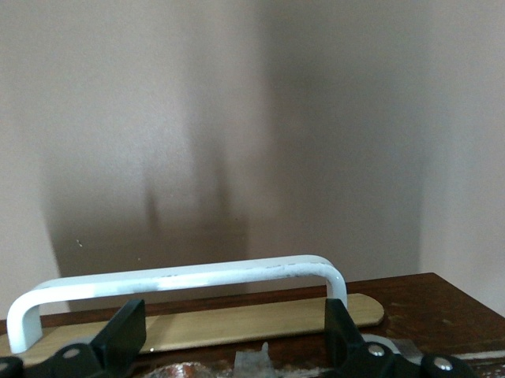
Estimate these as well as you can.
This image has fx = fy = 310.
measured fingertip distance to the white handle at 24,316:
4.0 in
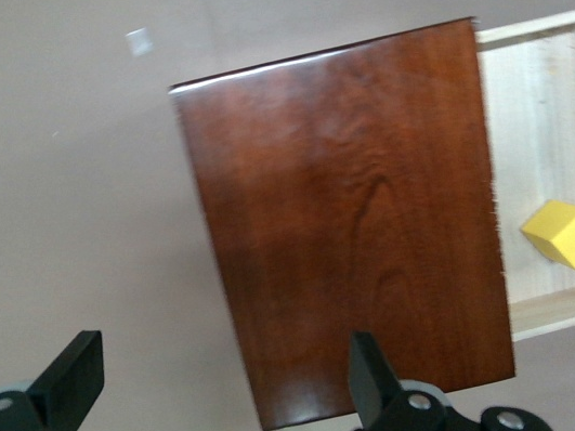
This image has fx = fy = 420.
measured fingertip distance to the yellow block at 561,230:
16.5 in
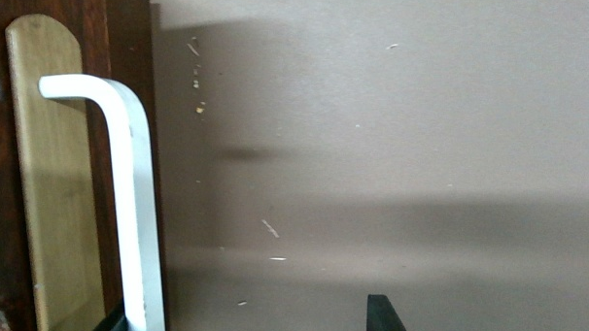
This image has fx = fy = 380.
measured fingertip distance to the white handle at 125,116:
3.8 in
